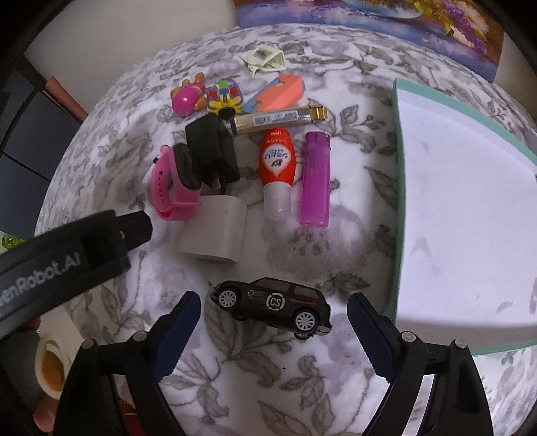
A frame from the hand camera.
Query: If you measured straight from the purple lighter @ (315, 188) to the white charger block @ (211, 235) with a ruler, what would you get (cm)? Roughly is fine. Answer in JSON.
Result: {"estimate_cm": 8}
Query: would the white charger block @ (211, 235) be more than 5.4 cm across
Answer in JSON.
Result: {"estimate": false}
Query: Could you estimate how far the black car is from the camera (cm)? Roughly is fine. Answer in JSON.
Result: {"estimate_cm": 10}
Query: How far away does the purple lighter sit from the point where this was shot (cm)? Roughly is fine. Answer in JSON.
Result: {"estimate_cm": 14}
